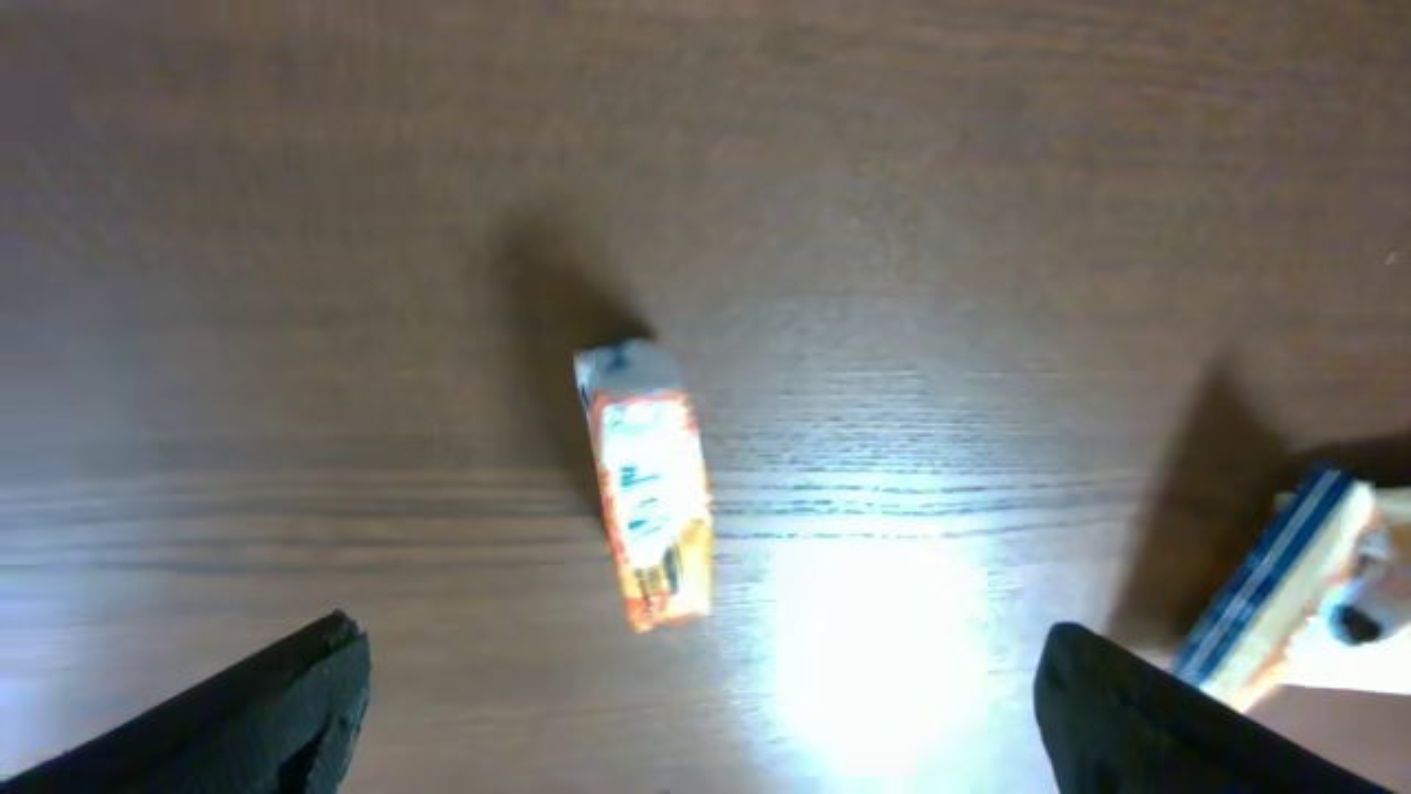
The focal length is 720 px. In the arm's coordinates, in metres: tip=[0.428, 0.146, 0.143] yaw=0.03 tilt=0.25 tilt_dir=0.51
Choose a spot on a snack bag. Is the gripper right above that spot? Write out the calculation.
Snack bag: at (644, 431)
Spot straight below the gripper: (616, 410)
Gap right in the image: about 0.007 m
Gap up in the image: about -0.005 m
Image right, in the arm's axes = (cos(yaw), sin(yaw)) = (cos(0.03), sin(0.03)) = (1.000, 0.030)
Image up, in the arm's axes = (-sin(yaw), cos(yaw)) = (-0.030, 1.000)
Move = gap right * image right + gap up * image up = 0.007 * (1.000, 0.030) + (-0.005) * (-0.030, 1.000) = (0.007, -0.005) m
Goal = tip + move = (0.428, 0.146) + (0.007, -0.005) = (0.435, 0.141) m
Distance to move = sqrt(0.007^2 + (-0.005)^2) = 0.009 m
Lined up (within 0.02 m)? 0.009 < 0.02, so yes
